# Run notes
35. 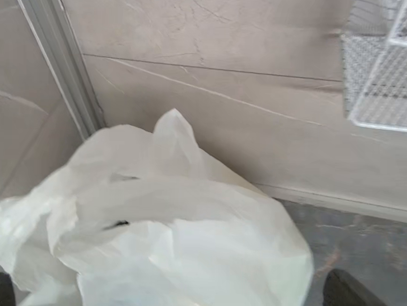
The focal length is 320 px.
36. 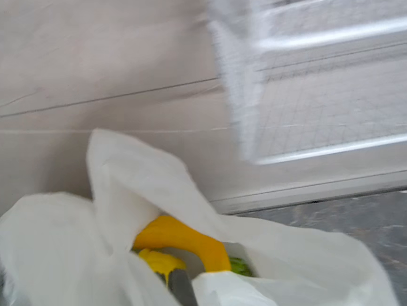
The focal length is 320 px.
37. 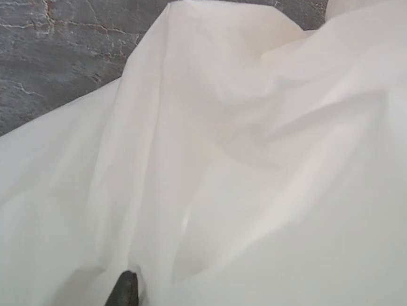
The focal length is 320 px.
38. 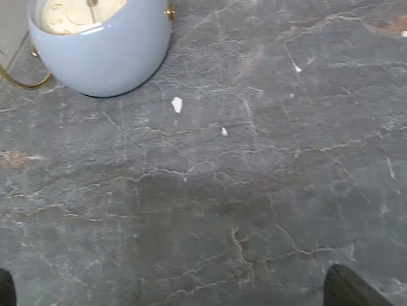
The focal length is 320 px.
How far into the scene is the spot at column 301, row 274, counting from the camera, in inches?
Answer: About 5.7 inches.
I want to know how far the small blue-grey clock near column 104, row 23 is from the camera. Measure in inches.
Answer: About 6.1 inches.
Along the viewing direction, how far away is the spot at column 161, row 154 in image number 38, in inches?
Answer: Roughly 7.0 inches.
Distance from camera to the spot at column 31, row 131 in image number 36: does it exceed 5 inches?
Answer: Yes.
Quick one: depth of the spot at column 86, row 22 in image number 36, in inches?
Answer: Roughly 8.5 inches.
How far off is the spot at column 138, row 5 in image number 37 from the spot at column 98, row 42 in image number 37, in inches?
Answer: Estimated: 1.2 inches.
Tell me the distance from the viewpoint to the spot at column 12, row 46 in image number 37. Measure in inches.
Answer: Somewhere near 4.9 inches.
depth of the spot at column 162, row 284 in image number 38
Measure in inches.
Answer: Approximately 6.1 inches.
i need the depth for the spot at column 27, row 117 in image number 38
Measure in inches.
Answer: The camera is 8.3 inches from the spot at column 27, row 117 in image number 38.
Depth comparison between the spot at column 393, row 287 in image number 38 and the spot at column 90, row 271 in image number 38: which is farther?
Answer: That would be the spot at column 90, row 271 in image number 38.
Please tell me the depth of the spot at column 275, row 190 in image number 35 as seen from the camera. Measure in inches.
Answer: The spot at column 275, row 190 in image number 35 sits about 22.1 inches away.
